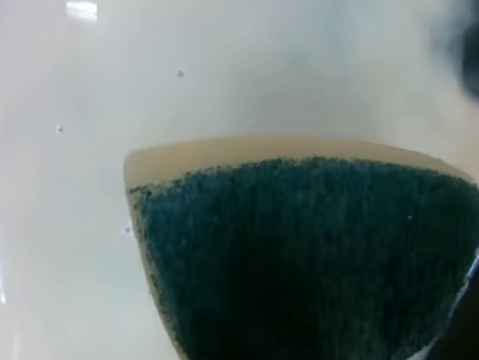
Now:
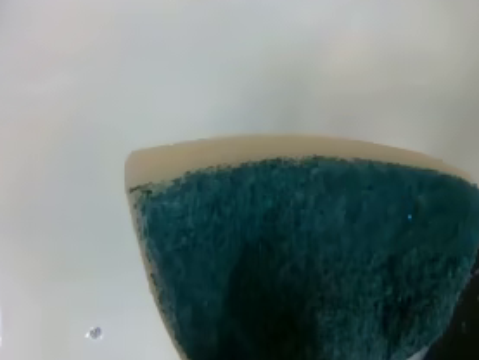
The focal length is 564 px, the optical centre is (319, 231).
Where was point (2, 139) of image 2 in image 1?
[43, 46]
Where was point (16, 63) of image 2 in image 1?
out of view
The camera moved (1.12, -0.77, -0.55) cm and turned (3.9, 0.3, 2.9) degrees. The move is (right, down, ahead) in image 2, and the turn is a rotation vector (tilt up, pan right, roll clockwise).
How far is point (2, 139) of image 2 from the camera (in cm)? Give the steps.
Same point in image 1: (43, 46)
Lens distortion: small
Without the rotation = (43, 46) rotated by (-3.9, -0.3, -2.9) degrees = (37, 101)
Shift in y = 101 − 139 = -38 px
Pixels from centre = 101 − 231 = -130 px
Depth = (focal length × move down − pixels from centre × move ahead) / shift = (564 × (-0.77) − (-130) × (-0.55)) / (-38) = (-434.28 − 71.5) / (-38) = -505.78 / (-38) = 13.3 cm
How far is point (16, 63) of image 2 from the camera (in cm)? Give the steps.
Same point in image 1: out of view, so can't triangulate
Estimated depth ≈ 13.1 cm
